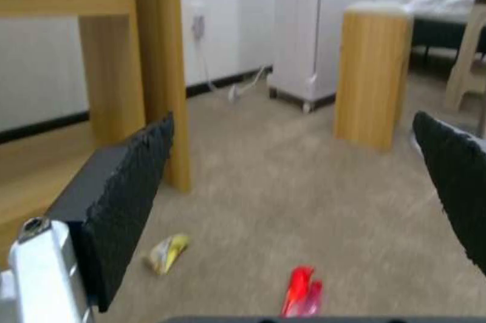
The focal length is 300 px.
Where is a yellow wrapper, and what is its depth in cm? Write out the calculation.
Position in the image: (168, 249)
Endpoints: (158, 244), (176, 258)
Size in the image = √((176 - 158)² + (258 - 244)²) = 23 px
Real size ≈ 5.1 cm
Depth = focal length × real size / size in the image = 300 × 5.1 / 23 = 66.5 cm
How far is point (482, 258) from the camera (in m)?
0.089
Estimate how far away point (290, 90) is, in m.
1.521
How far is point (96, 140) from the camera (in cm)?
90.8
